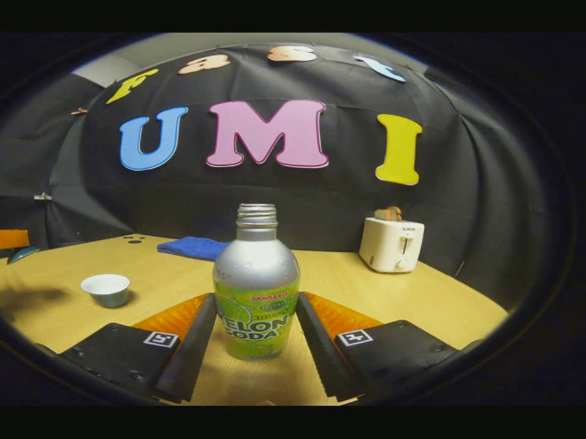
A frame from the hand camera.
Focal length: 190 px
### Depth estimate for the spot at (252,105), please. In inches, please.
19.0 inches.

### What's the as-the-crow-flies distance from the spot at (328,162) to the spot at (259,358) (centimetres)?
57.1 centimetres.

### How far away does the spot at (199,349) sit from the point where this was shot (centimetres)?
6.6 centimetres.

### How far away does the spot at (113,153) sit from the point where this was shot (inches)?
15.8 inches.

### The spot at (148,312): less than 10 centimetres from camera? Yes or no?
No.

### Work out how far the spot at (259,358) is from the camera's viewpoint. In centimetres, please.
11.7 centimetres.

